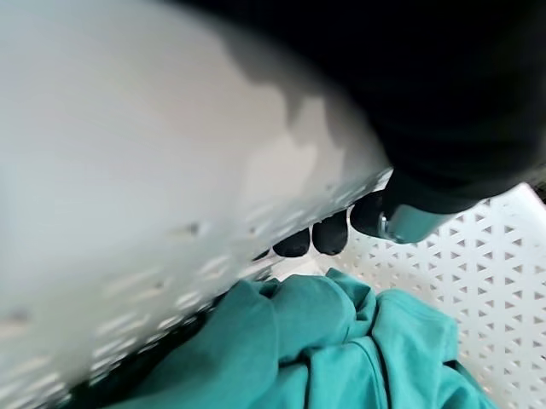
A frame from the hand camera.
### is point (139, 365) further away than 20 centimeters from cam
No

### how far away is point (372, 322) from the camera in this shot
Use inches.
About 5.7 inches.

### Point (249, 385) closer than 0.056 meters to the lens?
No

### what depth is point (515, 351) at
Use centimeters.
Close to 18.3 centimeters.

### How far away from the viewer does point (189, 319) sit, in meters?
Point (189, 319) sits about 0.116 meters away.

